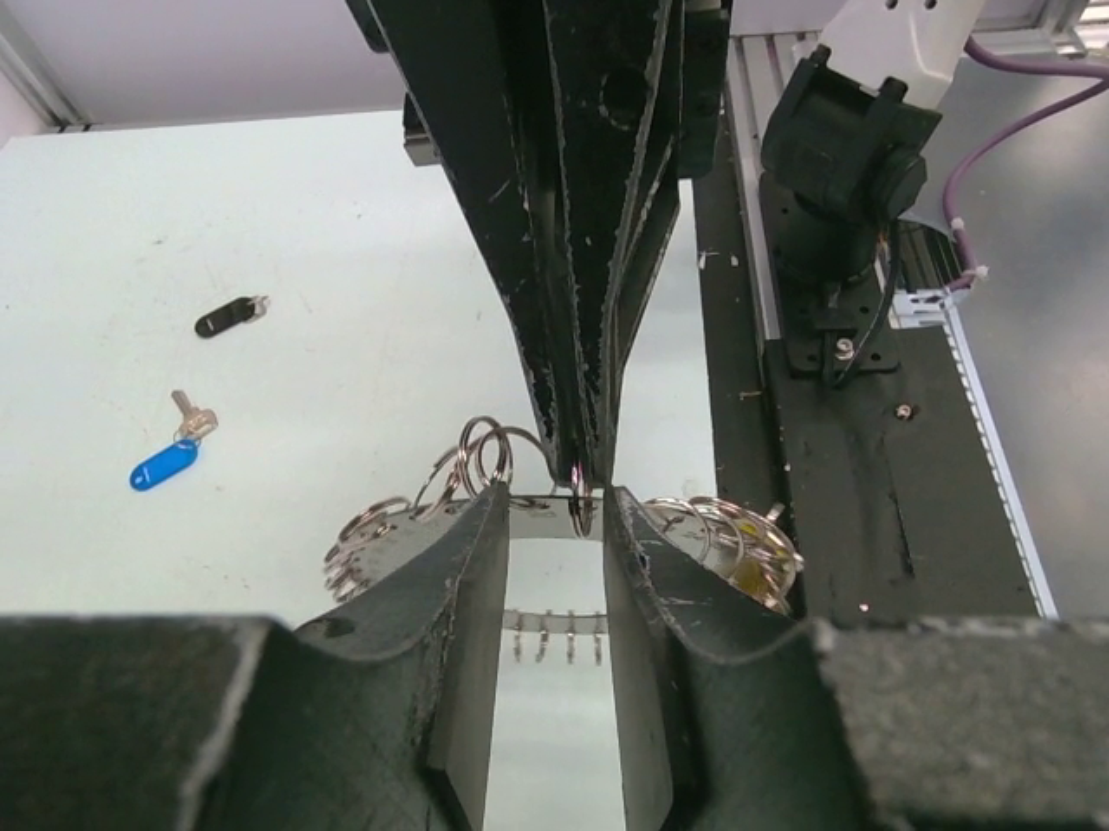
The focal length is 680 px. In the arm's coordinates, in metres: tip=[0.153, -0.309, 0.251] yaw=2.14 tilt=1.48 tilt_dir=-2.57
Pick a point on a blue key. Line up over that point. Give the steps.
Blue key: at (179, 457)
Where the gripper would land: (611, 713)
Offset right in the picture ≈ -0.281 m
Offset up in the picture ≈ 0.167 m
Picture right, in the arm's axes = (cos(yaw), sin(yaw)) = (cos(2.14), sin(2.14)) = (-0.539, 0.842)
Picture up, in the arm's axes = (-sin(yaw), cos(yaw)) = (-0.842, -0.539)
Move = offset right · picture right + offset up · picture up = -0.281 · (-0.539, 0.842) + 0.167 · (-0.842, -0.539) = (0.011, -0.327) m
New position = tip + move = (0.153, -0.309) + (0.011, -0.327) = (0.164, -0.636) m
Length of the move = √(0.011² + (-0.327)²) = 0.327 m
Lined up to begin with (within 0.02 m)? 0.327 ≥ 0.02, so no
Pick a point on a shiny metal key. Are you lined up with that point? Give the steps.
Shiny metal key: at (198, 423)
Where the gripper would land: (611, 713)
Offset right in the picture ≈ -0.277 m
Offset up in the picture ≈ 0.195 m
Picture right, in the arm's axes = (cos(yaw), sin(yaw)) = (cos(2.14), sin(2.14)) = (-0.539, 0.842)
Picture up, in the arm's axes = (-sin(yaw), cos(yaw)) = (-0.842, -0.539)
Move = offset right · picture right + offset up · picture up = -0.277 · (-0.539, 0.842) + 0.195 · (-0.842, -0.539) = (-0.015, -0.338) m
New position = tip + move = (0.153, -0.309) + (-0.015, -0.338) = (0.138, -0.647) m
Length of the move = √((-0.015)² + (-0.338)²) = 0.338 m
Lined up (within 0.02 m)? 0.338 ≥ 0.02, so no
